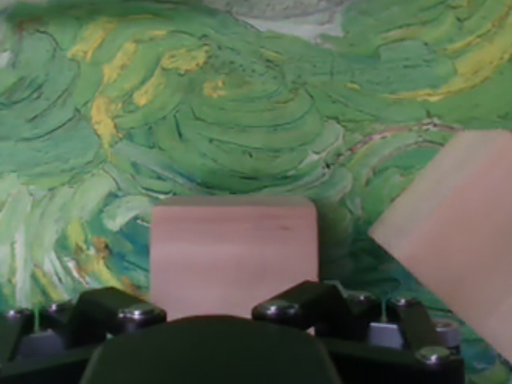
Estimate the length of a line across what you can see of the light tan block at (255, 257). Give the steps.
Actual size ≈ 6.0 cm
Endpoints: (150, 257), (318, 257)
Size in the image = 318 - 150 = 168 px
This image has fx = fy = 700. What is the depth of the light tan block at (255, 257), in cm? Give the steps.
Distance from the camera = focal length * actual size / size in the image = 700 * 6.0 / 168 = 25.0 cm
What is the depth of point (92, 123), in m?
0.315
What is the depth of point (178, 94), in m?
0.314
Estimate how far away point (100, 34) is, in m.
0.316
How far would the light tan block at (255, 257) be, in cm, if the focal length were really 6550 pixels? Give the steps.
Distance from the camera = focal length * actual size / size in the image = 6550 * 6.0 / 168 = 233.9 cm
